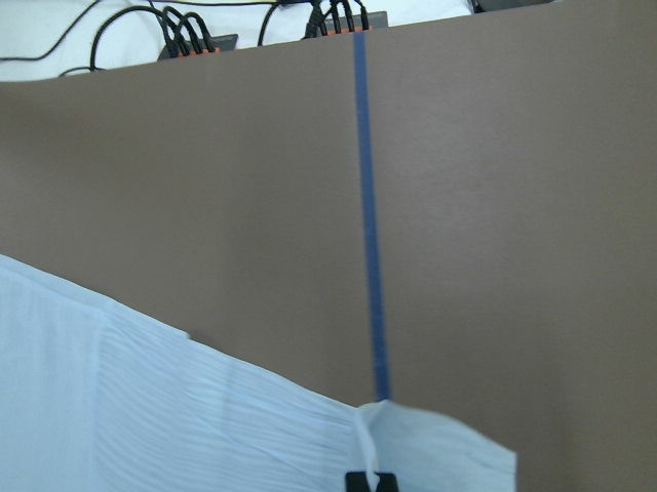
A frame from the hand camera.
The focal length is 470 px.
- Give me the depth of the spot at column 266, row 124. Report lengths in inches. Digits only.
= 15.7
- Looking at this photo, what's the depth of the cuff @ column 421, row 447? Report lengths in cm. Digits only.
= 28.9
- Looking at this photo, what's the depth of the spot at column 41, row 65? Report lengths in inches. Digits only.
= 24.3
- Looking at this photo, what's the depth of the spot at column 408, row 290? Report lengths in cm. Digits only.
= 33.0
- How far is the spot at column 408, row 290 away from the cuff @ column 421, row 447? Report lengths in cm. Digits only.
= 10.0
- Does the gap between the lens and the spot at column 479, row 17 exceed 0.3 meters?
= Yes
